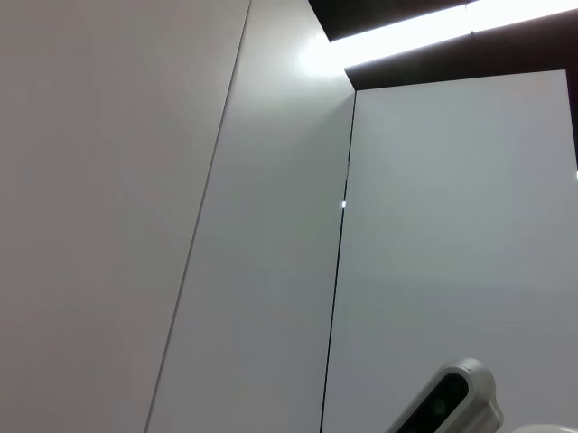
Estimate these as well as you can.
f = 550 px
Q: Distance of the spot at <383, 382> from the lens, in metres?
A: 0.883 metres
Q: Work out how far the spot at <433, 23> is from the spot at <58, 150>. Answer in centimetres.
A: 234.3 centimetres
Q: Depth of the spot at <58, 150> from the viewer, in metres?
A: 0.455 metres
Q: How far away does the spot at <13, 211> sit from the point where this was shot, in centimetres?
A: 41.6 centimetres
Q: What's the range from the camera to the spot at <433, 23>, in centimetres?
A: 247.9 centimetres
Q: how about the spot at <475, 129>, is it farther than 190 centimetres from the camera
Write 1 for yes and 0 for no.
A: 0
